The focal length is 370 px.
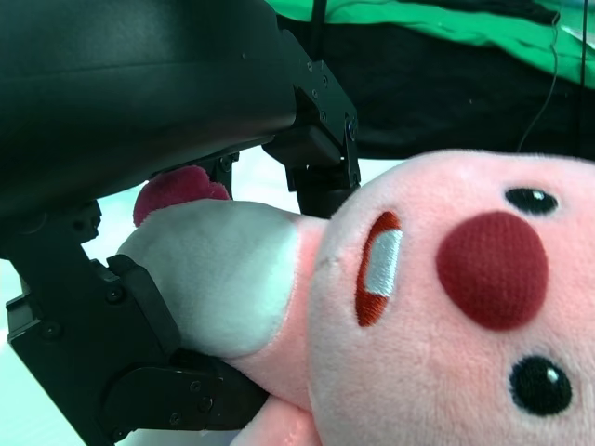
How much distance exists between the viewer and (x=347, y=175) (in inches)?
5.44

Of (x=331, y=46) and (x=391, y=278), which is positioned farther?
(x=331, y=46)

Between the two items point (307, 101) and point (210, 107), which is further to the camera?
point (307, 101)

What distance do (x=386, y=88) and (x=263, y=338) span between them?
27.07 inches

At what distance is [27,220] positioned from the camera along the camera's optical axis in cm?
6.8

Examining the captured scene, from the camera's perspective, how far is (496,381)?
0.061 metres

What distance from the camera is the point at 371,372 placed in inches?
2.71

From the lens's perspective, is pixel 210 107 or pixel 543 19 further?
pixel 543 19

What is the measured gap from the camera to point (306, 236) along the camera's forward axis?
89mm

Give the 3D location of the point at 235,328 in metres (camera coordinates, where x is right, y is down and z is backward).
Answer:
(-0.016, 0.025, -0.088)

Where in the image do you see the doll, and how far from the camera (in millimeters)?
(437, 308), 67 millimeters

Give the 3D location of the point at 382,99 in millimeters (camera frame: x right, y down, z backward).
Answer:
(152, -235, -700)

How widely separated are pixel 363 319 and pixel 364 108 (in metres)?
0.691

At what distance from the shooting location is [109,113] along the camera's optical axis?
60 millimetres

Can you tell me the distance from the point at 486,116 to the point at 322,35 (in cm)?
33.6

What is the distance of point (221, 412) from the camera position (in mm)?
90

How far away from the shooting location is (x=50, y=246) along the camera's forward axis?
0.234 ft

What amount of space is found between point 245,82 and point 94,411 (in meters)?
0.076
